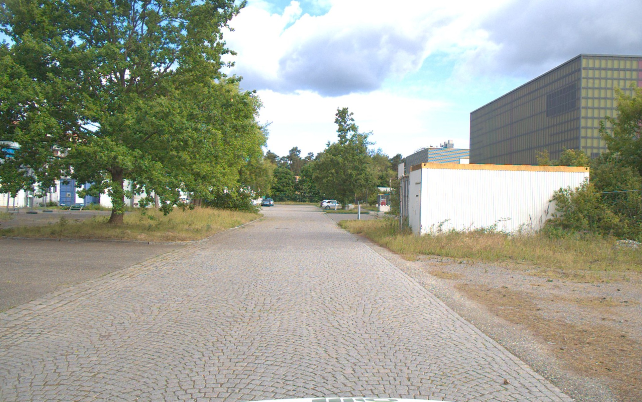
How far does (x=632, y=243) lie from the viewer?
54.8 feet

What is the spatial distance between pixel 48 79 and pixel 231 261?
1024cm

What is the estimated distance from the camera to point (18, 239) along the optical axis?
1827cm

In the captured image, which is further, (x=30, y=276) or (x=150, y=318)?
(x=30, y=276)

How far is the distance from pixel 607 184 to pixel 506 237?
6.88 metres

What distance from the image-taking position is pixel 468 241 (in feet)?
54.0

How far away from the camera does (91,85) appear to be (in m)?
18.7

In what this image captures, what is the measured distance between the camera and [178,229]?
2124 cm

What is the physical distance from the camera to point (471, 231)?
19.1m

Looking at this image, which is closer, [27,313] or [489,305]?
[27,313]

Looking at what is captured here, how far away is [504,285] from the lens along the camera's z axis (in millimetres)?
10095

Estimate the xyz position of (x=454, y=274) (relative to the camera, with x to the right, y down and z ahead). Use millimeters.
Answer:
(2761, 1582, 11638)

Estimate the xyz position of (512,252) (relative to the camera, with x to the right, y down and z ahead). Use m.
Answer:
(5.35, 1.49, 15.54)

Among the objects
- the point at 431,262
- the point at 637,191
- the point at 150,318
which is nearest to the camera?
the point at 150,318

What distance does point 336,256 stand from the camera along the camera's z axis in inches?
594

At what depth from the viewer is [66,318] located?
6.96 m

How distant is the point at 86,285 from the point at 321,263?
18.2 ft

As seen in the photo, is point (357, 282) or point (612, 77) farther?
point (612, 77)

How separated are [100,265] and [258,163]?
1364 inches

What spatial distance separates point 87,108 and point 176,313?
11.6m

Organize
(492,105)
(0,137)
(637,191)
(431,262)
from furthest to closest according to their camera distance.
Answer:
(492,105) → (637,191) → (0,137) → (431,262)

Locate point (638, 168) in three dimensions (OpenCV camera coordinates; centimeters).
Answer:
(1351, -120, 2335)

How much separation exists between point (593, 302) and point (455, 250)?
22.8 ft
